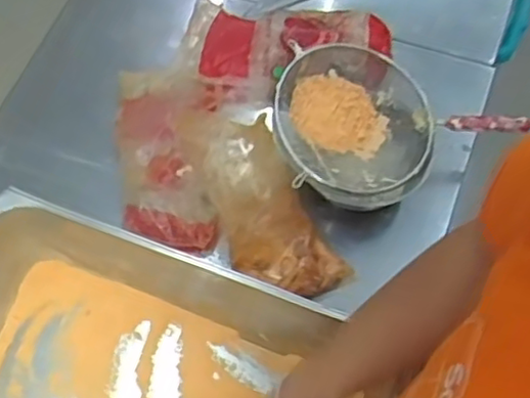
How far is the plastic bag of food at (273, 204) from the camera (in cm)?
89.6
